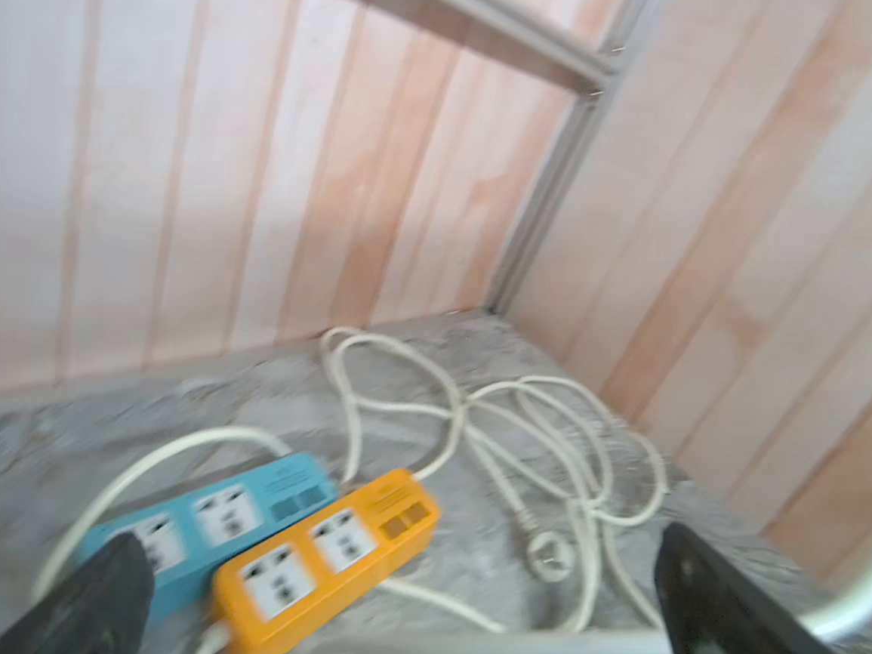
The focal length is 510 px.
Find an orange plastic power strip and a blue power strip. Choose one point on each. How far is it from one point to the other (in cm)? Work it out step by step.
Orange plastic power strip: at (284, 586), depth ≈ 29.9 cm
Blue power strip: at (203, 526), depth ≈ 31.6 cm
Gap across the image ≈ 6.0 cm
Depth gap = 31.6 - 29.9 = 1.7 cm
Distance = sqrt(gap across the image^2 + depth gap^2) = sqrt(6.0^2 + 1.7^2) = 6.2 cm
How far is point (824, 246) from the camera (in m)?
0.582
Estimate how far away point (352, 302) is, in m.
0.634
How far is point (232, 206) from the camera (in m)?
0.460
